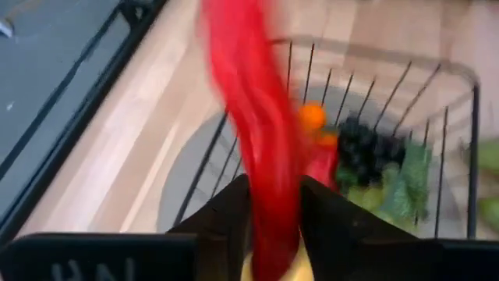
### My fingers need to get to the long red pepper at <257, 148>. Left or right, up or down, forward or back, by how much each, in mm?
The TCP reaches the long red pepper at <257, 148> after a tool-frame translation of 8 mm left, 20 mm up and 6 mm back.

